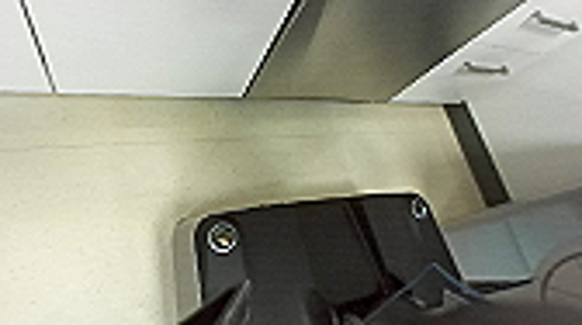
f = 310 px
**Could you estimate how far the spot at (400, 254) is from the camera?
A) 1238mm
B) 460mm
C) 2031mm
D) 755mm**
D

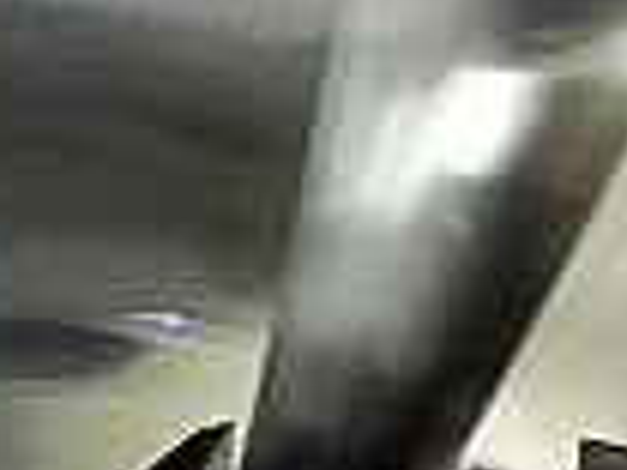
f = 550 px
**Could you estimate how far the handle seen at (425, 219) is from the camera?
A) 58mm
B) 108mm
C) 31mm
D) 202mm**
A

